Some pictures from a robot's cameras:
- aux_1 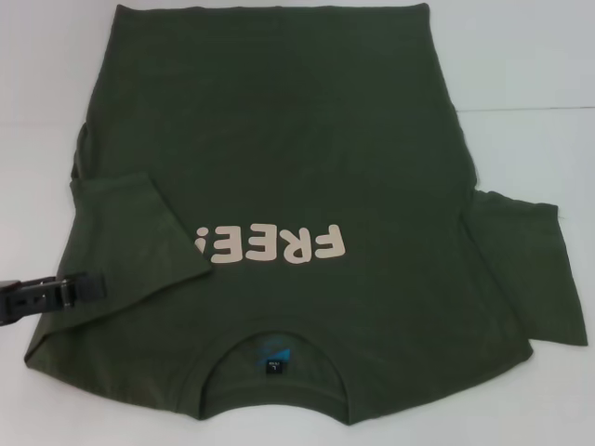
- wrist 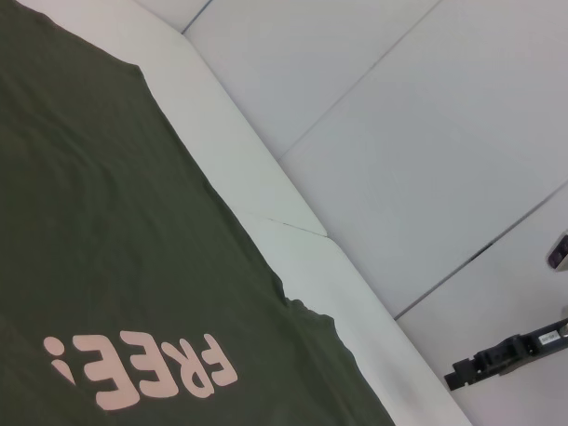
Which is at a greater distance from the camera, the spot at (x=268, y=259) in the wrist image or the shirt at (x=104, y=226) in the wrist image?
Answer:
I think the spot at (x=268, y=259) in the wrist image.
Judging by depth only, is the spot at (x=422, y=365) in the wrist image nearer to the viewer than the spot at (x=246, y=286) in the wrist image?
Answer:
No
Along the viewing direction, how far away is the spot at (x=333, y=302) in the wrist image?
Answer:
Its depth is about 75.6 centimeters.
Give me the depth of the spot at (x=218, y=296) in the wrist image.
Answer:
Close to 52.6 centimeters.
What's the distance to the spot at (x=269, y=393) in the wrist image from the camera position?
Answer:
About 47.5 centimeters from the camera.
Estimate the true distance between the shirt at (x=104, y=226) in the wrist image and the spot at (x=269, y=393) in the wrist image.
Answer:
Somewhere around 19.5 centimeters.
